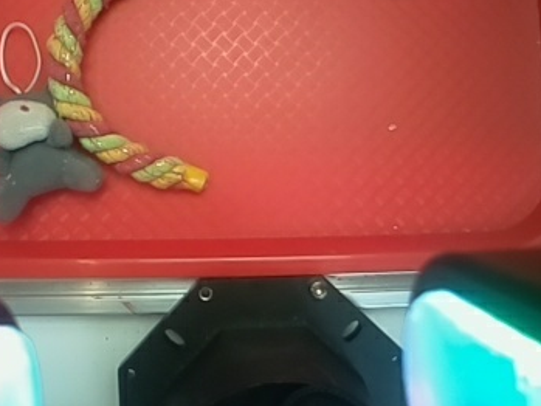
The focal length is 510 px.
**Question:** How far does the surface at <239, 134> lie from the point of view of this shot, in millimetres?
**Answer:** 289

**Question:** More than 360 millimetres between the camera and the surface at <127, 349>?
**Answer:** no

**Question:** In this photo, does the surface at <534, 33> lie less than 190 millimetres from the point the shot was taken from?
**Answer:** no

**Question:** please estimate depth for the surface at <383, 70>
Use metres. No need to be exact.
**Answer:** 0.30

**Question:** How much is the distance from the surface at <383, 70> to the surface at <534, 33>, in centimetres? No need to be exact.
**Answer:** 10

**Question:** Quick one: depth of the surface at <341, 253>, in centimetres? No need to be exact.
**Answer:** 29

